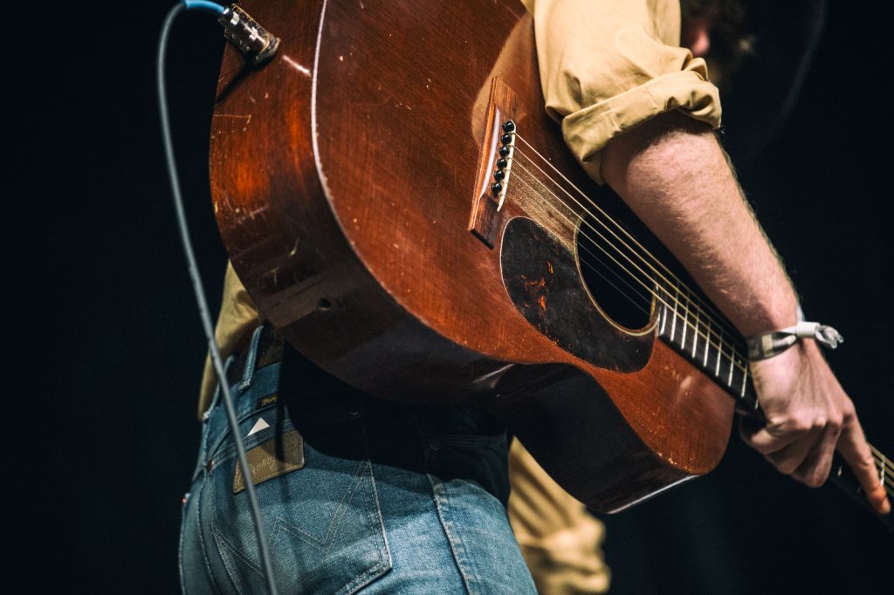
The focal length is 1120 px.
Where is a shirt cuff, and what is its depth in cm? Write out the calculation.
Pixel: (640, 110)
Edge pixels: (567, 142), (710, 83)
Size in pixels = sqrt((710 - 567)^2 + (142 - 83)^2) = 155 px
Real size: about 14.6 cm
Depth = focal length * real size / size in pixels = 1120 * 14.6 / 155 = 105.5 cm
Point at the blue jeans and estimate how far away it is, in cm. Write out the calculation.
Pixel: (351, 493)
Edge pixels: (195, 475), (505, 515)
Size in pixels = sqrt((505 - 195)^2 + (515 - 475)^2) = 313 px
Real size: about 28.2 cm
Depth = focal length * real size / size in pixels = 1120 * 28.2 / 313 = 100.9 cm
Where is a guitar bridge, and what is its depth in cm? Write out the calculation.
Pixel: (494, 163)
Edge pixels: (484, 242), (505, 83)
Size in pixels = sqrt((505 - 484)^2 + (242 - 83)^2) = 160 px
Real size: about 14.6 cm
Depth = focal length * real size / size in pixels = 1120 * 14.6 / 160 = 102.2 cm
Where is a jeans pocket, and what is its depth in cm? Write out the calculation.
Pixel: (302, 523)
Edge pixels: (209, 515), (382, 530)
Size in pixels = sqrt((382 - 209)^2 + (530 - 515)^2) = 174 px
Real size: about 15.5 cm
Depth = focal length * real size / size in pixels = 1120 * 15.5 / 174 = 99.8 cm
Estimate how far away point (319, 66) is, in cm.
89.7
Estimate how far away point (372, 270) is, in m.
0.88
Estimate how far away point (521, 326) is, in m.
1.00
